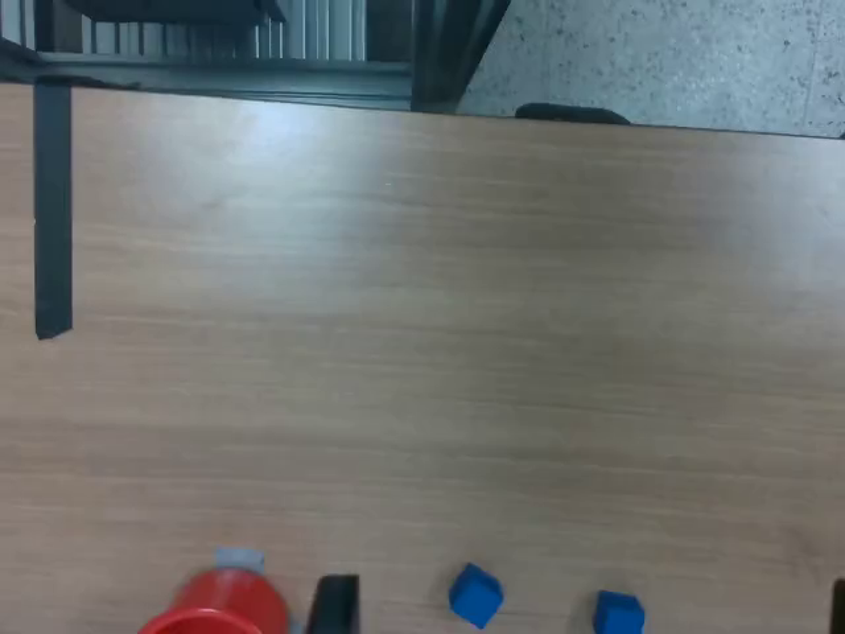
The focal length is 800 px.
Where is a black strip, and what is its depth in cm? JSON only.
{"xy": [50, 211], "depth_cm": 50.6}
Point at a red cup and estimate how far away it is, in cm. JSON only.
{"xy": [217, 610], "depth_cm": 46.9}
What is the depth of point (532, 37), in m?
1.243
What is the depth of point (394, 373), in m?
0.526
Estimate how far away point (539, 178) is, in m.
0.511
